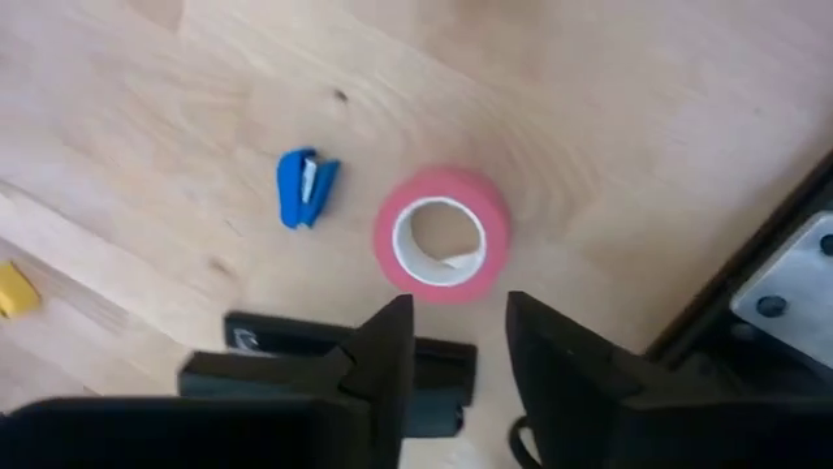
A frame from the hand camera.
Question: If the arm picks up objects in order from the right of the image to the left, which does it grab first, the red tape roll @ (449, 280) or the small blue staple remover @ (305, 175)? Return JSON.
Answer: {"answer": "the red tape roll"}

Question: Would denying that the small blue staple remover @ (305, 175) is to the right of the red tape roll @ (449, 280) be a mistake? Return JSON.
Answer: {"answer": "no"}

